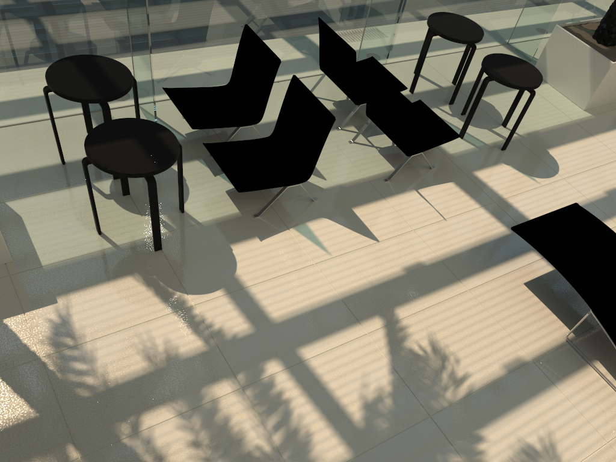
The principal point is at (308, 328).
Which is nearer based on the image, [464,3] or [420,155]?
[420,155]

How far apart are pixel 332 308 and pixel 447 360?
1020 millimetres

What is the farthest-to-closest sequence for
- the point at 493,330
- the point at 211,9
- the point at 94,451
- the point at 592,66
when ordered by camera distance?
the point at 592,66
the point at 211,9
the point at 493,330
the point at 94,451

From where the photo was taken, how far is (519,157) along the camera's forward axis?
611cm

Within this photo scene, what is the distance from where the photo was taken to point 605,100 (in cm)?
716

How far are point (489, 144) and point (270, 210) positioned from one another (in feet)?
9.81

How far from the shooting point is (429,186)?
5.51 meters

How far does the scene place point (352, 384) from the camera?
3.92 meters

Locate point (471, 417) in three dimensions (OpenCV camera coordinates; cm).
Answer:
(123, 66, 393)

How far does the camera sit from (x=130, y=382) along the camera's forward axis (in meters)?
3.64

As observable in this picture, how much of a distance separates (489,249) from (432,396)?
1.88 m

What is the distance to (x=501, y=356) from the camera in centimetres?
432

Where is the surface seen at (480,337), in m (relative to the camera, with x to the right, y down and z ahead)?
(1.45, 0.08, 4.40)

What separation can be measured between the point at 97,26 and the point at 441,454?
4.72 meters

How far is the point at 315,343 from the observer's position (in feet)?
13.4

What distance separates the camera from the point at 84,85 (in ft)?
14.0

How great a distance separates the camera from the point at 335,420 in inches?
147

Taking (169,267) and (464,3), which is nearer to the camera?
(169,267)

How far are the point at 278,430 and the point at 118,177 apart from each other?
9.33 ft

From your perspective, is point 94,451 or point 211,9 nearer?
point 94,451

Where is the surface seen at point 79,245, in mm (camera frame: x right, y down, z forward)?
(-1867, -676, 4277)

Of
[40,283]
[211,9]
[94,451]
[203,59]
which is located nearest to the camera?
[94,451]

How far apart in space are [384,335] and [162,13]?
3693mm
